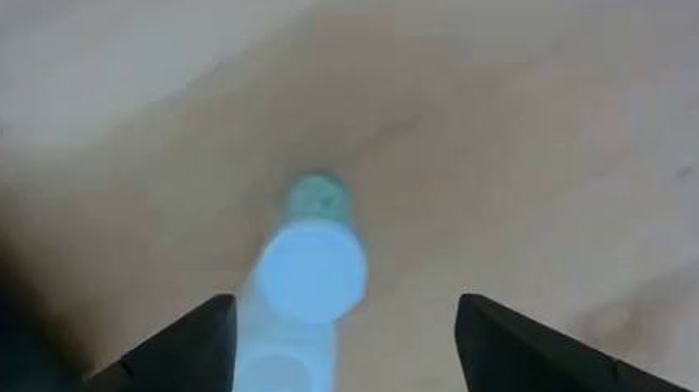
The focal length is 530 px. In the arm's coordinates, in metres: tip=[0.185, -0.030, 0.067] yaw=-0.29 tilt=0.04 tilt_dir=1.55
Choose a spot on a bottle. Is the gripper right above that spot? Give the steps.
Bottle: at (307, 281)
Going straight down, the gripper lands at: (338, 284)
Offset right in the image ~ -0.008 m
Offset up in the image ~ 0.001 m
Image right, in the arm's axes = (cos(yaw), sin(yaw)) = (cos(-0.29), sin(-0.29)) = (0.958, -0.286)
Image up, in the arm's axes = (-sin(yaw), cos(yaw)) = (0.286, 0.958)
Move = offset right * image right + offset up * image up = -0.008 * (0.958, -0.286) + 0.001 * (0.286, 0.958) = (-0.007, 0.003) m
Target = tip + move = (0.185, -0.030) + (-0.007, 0.003) = (0.178, -0.027) m
Distance to move = sqrt((-0.007)**2 + 0.003**2) = 0.008 m
Lined up (within 0.02 m)? 0.008 < 0.02, so yes
